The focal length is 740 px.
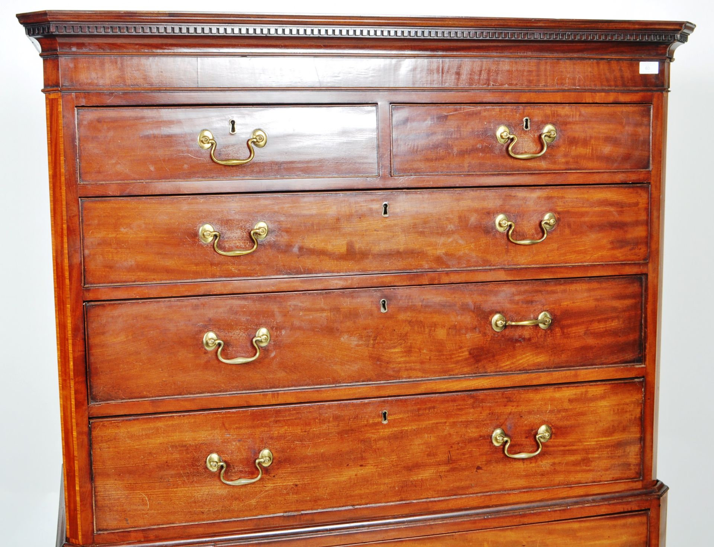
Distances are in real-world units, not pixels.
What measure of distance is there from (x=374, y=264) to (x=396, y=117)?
369 millimetres

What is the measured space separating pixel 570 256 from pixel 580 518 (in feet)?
2.37

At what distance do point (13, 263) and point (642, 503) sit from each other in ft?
7.27

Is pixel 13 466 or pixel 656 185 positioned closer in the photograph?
pixel 656 185

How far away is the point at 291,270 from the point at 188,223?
0.27 meters

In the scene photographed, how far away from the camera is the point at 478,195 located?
1.91m

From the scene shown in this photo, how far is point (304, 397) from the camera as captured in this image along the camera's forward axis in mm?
1875

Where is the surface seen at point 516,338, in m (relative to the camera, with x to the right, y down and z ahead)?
(0.43, 0.17, 1.97)

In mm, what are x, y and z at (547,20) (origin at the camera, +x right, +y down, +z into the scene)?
(470, -623, 1824)

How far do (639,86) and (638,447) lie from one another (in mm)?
989

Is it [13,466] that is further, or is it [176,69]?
[13,466]

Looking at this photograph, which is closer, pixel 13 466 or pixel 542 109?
pixel 542 109

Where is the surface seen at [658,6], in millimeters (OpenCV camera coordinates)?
(1205, -1065, 2953)

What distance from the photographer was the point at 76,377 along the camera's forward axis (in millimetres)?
1767

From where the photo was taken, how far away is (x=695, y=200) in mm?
3004

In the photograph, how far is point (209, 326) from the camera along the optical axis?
1820 mm

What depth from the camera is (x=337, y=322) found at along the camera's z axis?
1870 mm

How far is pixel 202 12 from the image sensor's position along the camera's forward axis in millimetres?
1651

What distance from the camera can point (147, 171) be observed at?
175 cm

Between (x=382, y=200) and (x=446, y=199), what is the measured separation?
6.5 inches

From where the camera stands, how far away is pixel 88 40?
5.52ft
